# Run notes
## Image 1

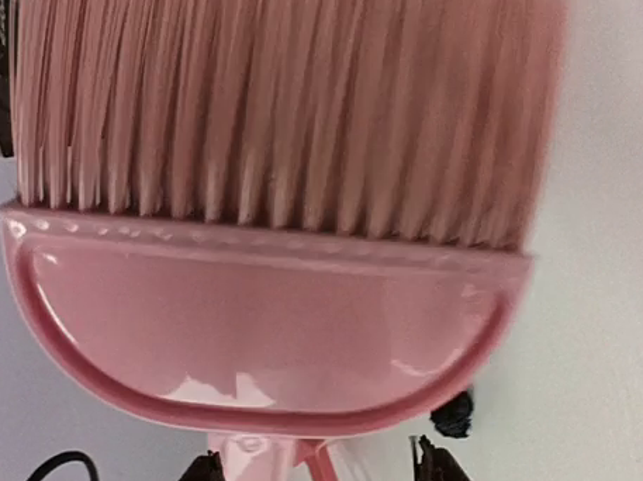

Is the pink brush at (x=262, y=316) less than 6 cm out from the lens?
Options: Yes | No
No
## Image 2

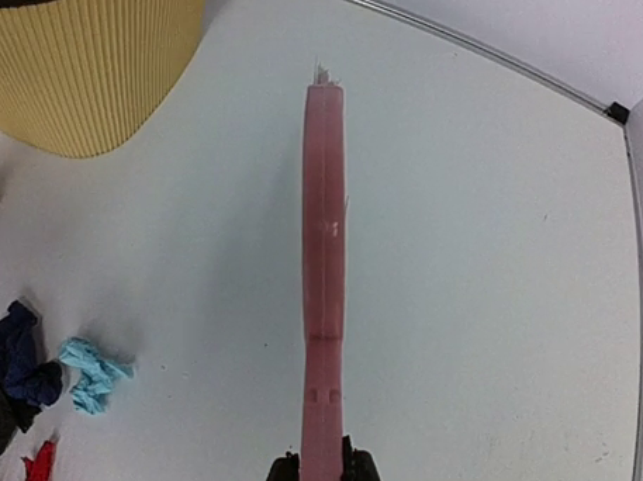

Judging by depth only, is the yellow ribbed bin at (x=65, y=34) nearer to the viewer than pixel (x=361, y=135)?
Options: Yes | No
Yes
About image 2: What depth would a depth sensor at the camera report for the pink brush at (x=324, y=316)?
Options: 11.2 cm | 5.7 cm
11.2 cm
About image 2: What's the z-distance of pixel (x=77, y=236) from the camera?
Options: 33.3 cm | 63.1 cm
33.3 cm
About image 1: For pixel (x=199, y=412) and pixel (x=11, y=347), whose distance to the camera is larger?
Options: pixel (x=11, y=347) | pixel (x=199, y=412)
pixel (x=11, y=347)
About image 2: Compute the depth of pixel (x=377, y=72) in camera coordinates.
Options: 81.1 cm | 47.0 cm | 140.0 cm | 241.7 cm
47.0 cm
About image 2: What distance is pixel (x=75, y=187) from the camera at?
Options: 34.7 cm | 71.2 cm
34.7 cm
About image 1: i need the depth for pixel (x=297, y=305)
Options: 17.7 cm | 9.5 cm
9.5 cm
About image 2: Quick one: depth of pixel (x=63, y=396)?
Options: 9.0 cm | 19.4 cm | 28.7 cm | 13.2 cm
28.7 cm
